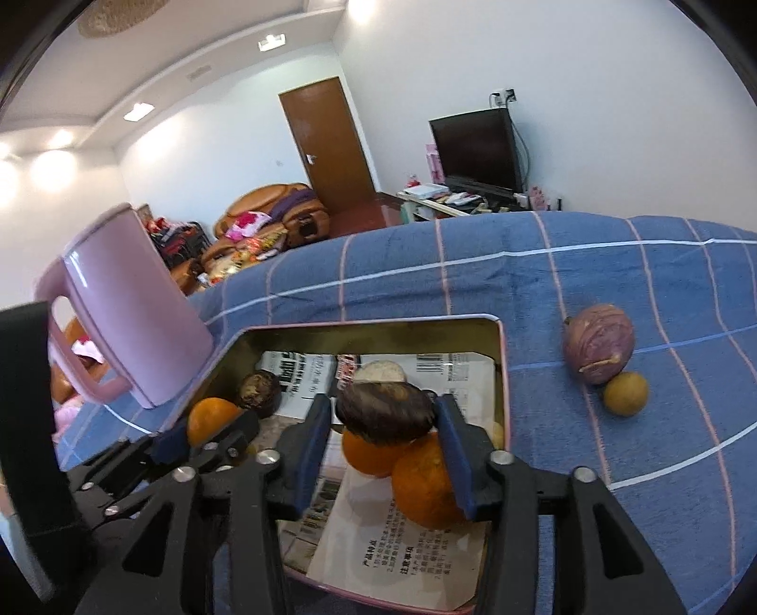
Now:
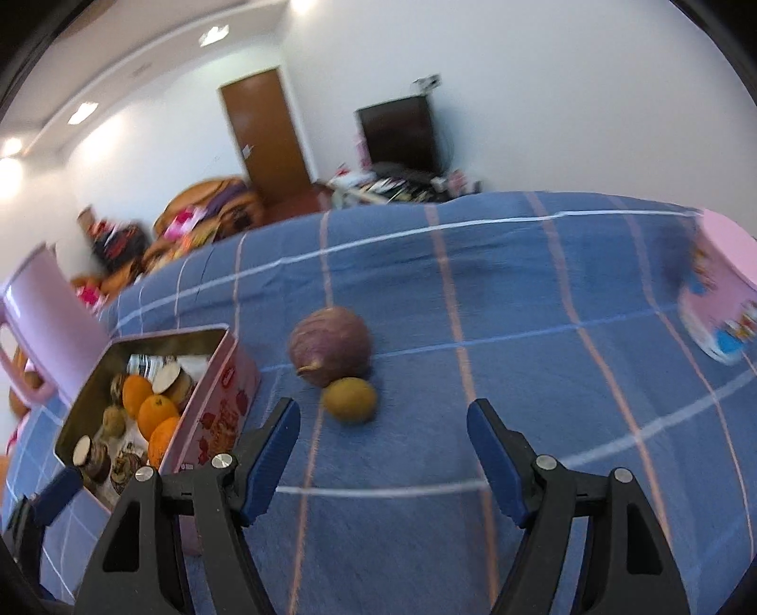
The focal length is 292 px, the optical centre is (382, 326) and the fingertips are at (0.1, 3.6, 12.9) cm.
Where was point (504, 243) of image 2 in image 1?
[684, 262]
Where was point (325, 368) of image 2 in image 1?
[620, 363]
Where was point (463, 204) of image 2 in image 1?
[647, 224]
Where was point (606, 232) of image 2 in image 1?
[737, 259]
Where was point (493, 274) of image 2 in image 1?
[678, 288]
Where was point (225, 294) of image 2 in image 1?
[427, 285]
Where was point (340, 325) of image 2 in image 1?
[627, 321]
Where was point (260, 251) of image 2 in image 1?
[468, 242]
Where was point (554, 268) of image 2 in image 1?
[711, 286]
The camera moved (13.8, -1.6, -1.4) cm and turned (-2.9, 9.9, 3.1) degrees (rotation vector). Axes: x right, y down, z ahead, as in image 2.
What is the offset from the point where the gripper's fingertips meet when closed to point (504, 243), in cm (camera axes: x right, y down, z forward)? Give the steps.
In image 1: (684, 262)
Lens distortion: too large to triangulate
Depth ≈ 19.3 cm
Right of the camera ≈ 8.9 cm
Down from the camera ≈ -6.0 cm
From the fingertips = (right, down, depth) − fingertips = (8.9, -6.0, 19.3) − (0.1, 3.6, 12.9) = (8.8, -9.6, 6.4) cm
Between the fingers? no
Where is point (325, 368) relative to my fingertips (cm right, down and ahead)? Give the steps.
In image 1: (620, 363)
Lens distortion: too large to triangulate
Depth ≈ 15.3 cm
Right of the camera = (x − centre x) × depth ÷ focal length = (325 − 382) × 15.3 ÷ 292 = -3.0 cm
Down from the camera = (y − centre y) × depth ÷ focal length = (368 − 326) × 15.3 ÷ 292 = 2.2 cm
From the fingertips = (right, down, depth) − fingertips = (-3.0, 2.2, 15.3) − (0.1, 3.6, 12.9) = (-3.1, -1.4, 2.4) cm
Between the fingers? no
